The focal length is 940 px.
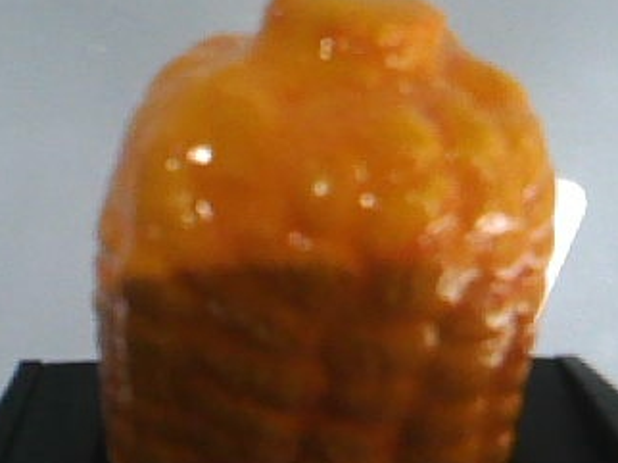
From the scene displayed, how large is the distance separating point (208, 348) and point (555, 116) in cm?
11.2

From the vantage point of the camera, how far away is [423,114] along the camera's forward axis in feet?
0.267

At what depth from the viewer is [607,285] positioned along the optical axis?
18.6 centimetres

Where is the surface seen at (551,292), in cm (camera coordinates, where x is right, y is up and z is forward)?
(4.7, -1.2, 18.8)

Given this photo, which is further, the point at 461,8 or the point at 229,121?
the point at 461,8

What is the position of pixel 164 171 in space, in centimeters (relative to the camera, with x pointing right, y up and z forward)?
(-1.2, 0.5, 8.0)

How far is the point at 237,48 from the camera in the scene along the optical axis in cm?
8.5

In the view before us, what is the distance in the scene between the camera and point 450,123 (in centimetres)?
8.2

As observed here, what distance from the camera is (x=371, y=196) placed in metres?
0.078

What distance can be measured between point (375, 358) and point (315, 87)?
0.024m

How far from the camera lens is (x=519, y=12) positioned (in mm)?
168

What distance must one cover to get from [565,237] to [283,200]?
0.384 feet

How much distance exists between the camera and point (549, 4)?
167 millimetres

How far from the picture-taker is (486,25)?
0.169m

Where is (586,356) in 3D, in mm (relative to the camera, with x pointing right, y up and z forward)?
(55, -25, 193)

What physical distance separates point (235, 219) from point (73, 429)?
0.034 m

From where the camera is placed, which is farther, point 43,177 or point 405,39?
point 43,177

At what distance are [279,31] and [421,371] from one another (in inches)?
1.29

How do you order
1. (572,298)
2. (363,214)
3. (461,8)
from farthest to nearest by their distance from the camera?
(572,298) > (461,8) > (363,214)

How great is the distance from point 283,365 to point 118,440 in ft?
0.069

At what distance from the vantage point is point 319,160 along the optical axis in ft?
0.256

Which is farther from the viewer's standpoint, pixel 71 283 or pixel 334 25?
pixel 71 283

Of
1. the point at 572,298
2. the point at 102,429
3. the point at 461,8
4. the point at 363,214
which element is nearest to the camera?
the point at 363,214
